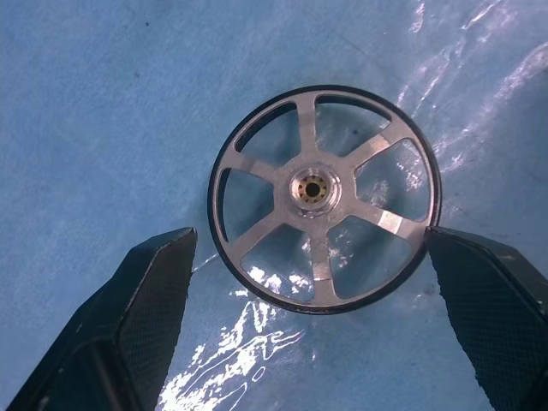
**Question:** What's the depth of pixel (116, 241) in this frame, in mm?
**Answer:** About 145 mm.

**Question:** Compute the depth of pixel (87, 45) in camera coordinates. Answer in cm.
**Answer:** About 14.3 cm.

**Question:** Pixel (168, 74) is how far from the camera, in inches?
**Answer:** About 5.5 in.

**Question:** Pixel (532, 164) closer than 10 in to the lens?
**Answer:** Yes.

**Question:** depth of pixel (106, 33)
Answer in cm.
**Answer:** About 14.2 cm.

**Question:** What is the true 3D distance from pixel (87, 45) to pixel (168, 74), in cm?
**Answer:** About 3.9 cm.

